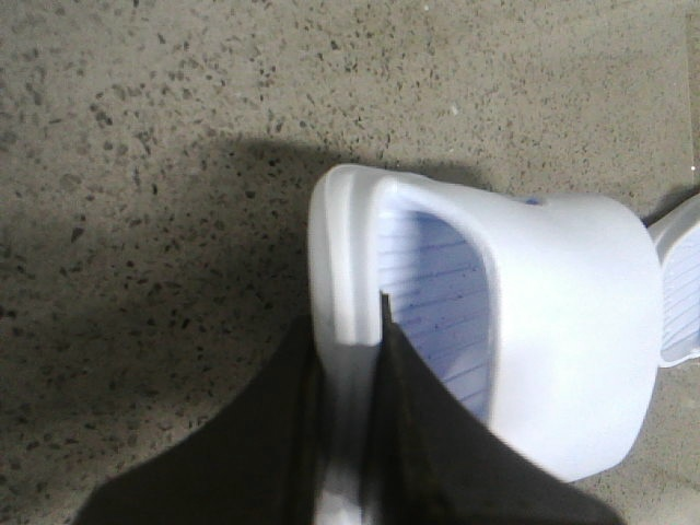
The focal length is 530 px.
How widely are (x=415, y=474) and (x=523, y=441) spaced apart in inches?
4.50

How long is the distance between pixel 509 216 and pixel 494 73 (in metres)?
0.10

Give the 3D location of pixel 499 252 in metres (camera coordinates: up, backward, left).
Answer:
(-0.004, -0.148, -0.041)

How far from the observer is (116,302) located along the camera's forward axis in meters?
0.13

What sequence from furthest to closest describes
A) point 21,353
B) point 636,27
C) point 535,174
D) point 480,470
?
1. point 636,27
2. point 535,174
3. point 21,353
4. point 480,470

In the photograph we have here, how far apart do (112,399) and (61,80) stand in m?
0.08

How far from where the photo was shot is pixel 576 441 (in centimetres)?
18.0

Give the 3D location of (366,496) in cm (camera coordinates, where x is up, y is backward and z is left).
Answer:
(-4.7, -9.8, -0.3)

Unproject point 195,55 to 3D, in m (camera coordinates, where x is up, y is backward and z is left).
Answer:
(0.050, -0.147, 0.043)

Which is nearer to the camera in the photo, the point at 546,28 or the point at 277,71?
the point at 277,71

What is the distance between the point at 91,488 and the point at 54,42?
4.14 inches

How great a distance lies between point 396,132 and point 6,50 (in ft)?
0.40

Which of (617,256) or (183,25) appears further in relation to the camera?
(617,256)

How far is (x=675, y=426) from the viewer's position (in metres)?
0.37

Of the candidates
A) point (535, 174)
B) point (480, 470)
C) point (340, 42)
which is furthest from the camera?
point (535, 174)

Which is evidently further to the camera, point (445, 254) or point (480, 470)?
point (445, 254)

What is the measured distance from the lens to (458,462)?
6.5 centimetres

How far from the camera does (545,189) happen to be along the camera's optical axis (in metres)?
0.26

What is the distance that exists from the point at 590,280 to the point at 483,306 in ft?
0.13

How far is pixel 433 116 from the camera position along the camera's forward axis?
211 millimetres

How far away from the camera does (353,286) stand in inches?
4.18

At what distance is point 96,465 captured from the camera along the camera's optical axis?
129 mm

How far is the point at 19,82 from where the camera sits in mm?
120
